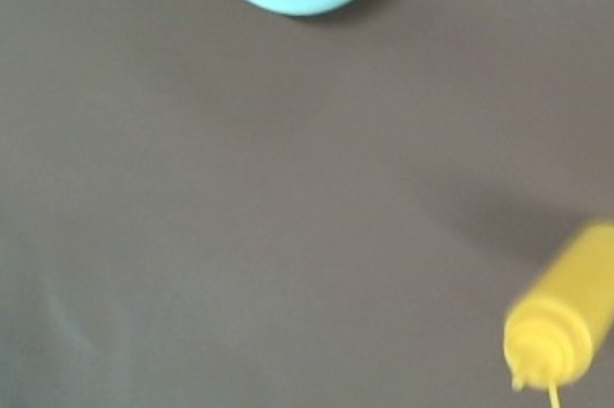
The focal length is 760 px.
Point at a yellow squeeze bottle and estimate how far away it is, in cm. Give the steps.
Location: (560, 322)
Edges: (506, 325), (594, 352)
Span in pixels = √((594 - 506)² + (352 - 325)²) = 92 px
Actual span ≈ 4.5 cm
Distance = focal length × actual span / span in pixels = 760 × 4.5 / 92 = 37.2 cm
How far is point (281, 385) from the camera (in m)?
0.690
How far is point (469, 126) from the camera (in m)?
0.533
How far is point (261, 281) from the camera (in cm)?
66.8
